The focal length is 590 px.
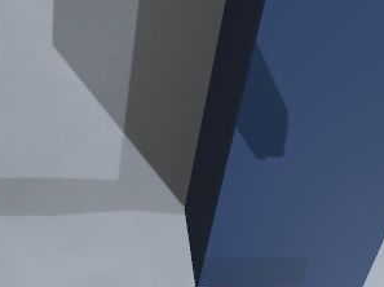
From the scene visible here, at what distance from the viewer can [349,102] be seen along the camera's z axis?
14.3 centimetres

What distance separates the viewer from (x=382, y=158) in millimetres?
152

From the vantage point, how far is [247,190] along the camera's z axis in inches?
6.02

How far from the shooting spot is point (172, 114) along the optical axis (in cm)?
18.5

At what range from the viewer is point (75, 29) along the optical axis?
16.9cm

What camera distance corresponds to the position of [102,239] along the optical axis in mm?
207

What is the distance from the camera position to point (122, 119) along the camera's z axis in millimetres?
184

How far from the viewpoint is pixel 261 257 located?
0.164 meters
